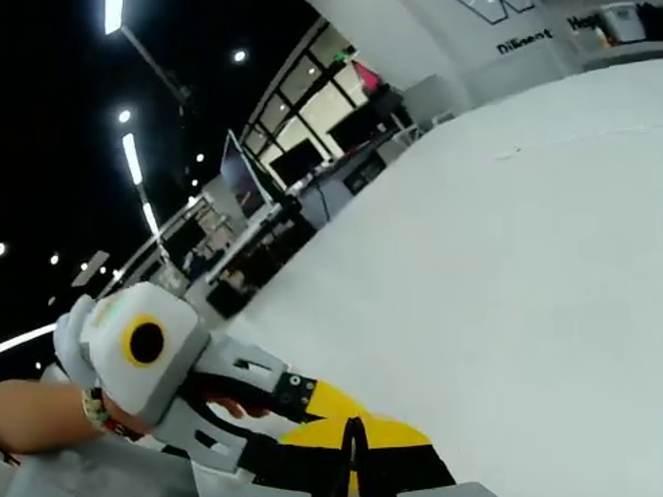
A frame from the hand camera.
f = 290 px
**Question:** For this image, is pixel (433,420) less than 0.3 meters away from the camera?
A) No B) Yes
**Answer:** B) Yes

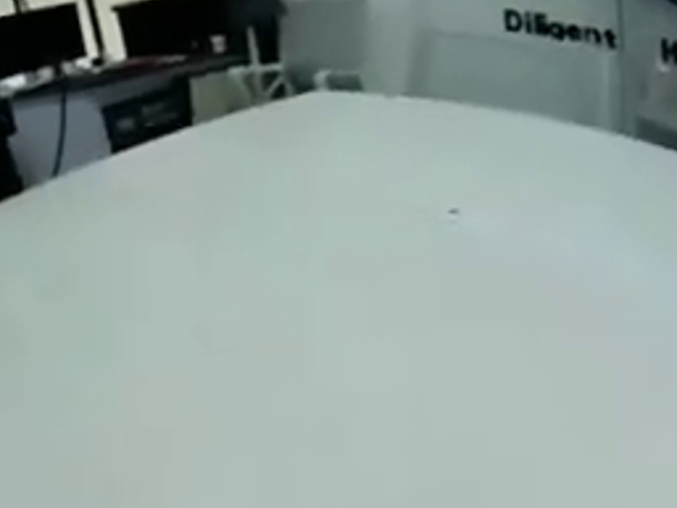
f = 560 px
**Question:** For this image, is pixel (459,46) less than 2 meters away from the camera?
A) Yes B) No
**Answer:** A) Yes

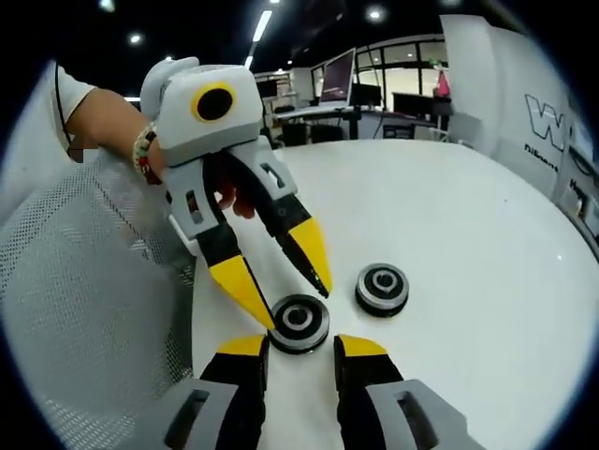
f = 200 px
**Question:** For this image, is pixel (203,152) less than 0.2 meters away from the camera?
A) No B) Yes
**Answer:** B) Yes

